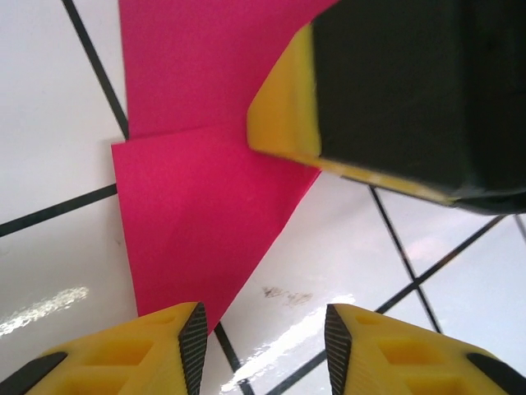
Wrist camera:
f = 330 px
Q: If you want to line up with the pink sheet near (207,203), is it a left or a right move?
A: Left.
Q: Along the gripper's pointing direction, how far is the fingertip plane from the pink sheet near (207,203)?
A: Approximately 51 mm.
